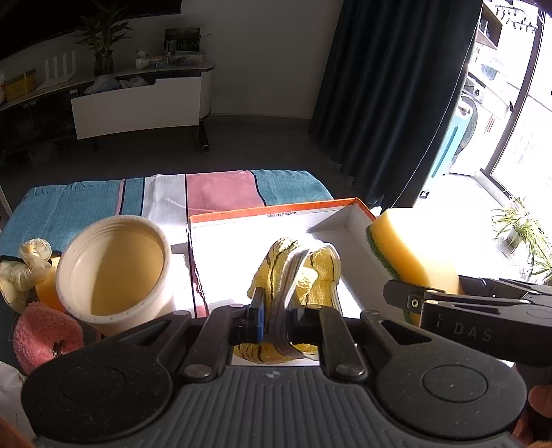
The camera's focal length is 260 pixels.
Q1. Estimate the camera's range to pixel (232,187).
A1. 38.3 centimetres

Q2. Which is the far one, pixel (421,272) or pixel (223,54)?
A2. pixel (223,54)

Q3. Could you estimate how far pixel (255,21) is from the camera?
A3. 104.1 centimetres

